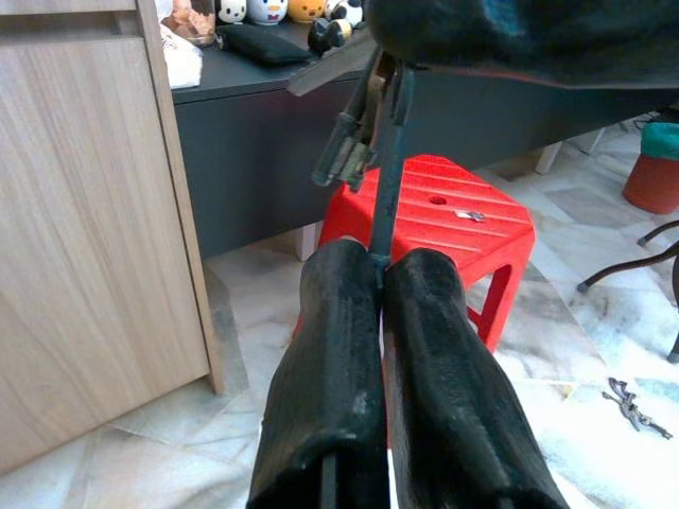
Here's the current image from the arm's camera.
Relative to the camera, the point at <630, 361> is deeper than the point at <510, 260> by 37 cm.
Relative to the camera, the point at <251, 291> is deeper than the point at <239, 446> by 29 cm.
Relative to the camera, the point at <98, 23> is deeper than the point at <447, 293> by 31 cm.
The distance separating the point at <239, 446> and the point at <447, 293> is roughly 85 cm.
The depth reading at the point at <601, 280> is 130 cm.
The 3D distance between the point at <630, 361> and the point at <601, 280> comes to 30 cm.
